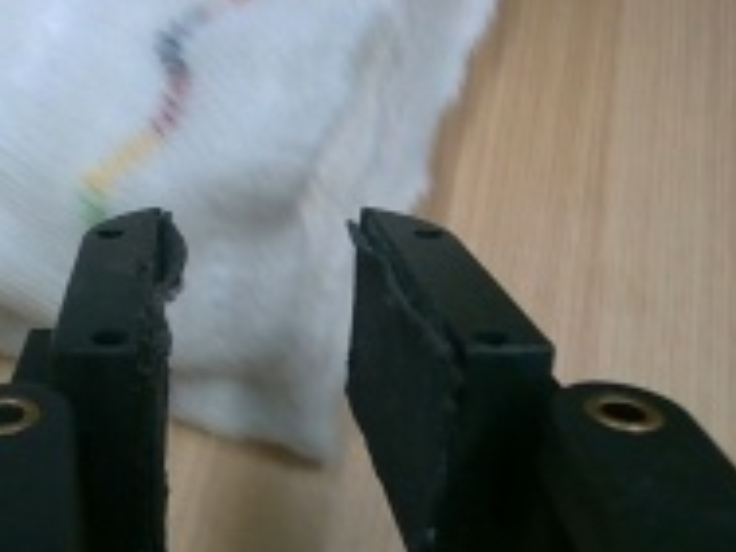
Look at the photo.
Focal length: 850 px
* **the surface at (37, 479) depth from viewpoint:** 6.3 cm
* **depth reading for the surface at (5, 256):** 11.4 cm
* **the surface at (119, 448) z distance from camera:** 7.6 cm
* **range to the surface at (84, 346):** 7.4 cm
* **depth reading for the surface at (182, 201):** 11.9 cm
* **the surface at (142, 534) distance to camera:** 8.0 cm
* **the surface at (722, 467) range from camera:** 7.3 cm
